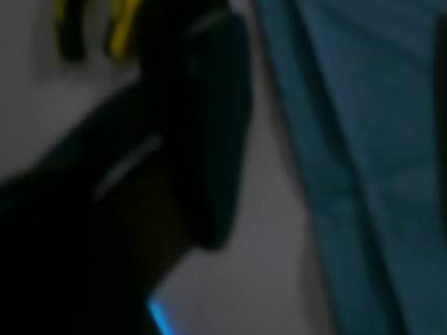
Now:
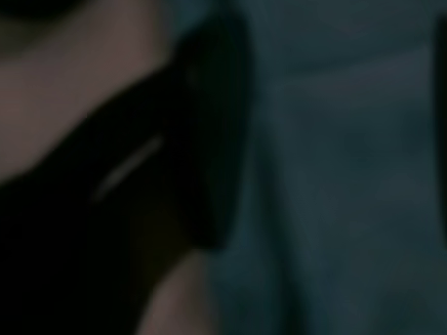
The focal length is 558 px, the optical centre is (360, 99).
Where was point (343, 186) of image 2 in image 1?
[431, 252]
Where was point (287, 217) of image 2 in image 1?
[392, 279]
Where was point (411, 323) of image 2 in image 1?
out of view
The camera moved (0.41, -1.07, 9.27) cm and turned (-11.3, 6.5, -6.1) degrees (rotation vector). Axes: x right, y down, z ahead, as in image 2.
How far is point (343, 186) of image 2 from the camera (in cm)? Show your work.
Match in image 1: (431, 252)
Lens distortion: small
Corrected for the turn = (431, 252) rotated by (11.3, -6.5, 6.1) degrees = (356, 141)
Parallax in y = 141 - 186 = -45 px
Pixels from centre = 141 - 99 = 42 px
Depth = (focal length * move down - pixels from centre * move ahead) / parallax = (558 * (-1.07) - 42 * 9.27) / (-45) = (-597.06 - 389.34) / (-45) = -986.4 / (-45) = 21.9 cm
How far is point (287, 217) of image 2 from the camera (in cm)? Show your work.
Match in image 1: (392, 279)
Lens distortion: small
Corrected for the turn = (392, 279) rotated by (11.3, -6.5, 6.1) degrees = (316, 163)
Parallax in y = 163 - 217 = -54 px
Pixels from centre = 163 - 99 = 64 px
Depth = (focal length * move down - pixels from centre * move ahead) / parallax = (558 * (-1.07) - 64 * 9.27) / (-54) = (-597.06 - 593.28) / (-54) = -1190.34 / (-54) = 22.0 cm
